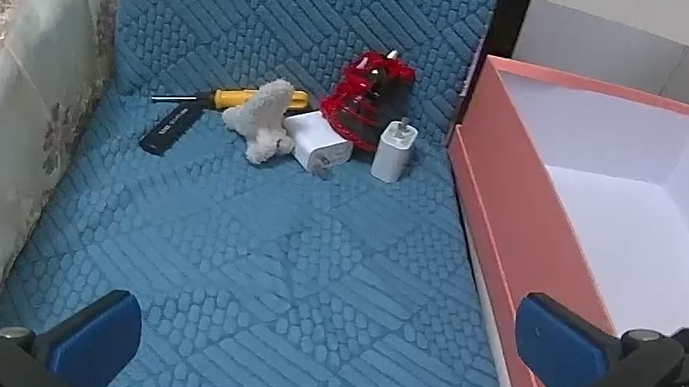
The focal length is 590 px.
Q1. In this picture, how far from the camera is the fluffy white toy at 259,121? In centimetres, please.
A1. approx. 54.1 centimetres

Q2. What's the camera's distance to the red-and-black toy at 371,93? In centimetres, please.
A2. approx. 58.4 centimetres

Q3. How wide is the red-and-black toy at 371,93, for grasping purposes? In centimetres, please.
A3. approx. 9.6 centimetres

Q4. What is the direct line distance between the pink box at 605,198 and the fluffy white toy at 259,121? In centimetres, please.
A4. approx. 41.1 centimetres

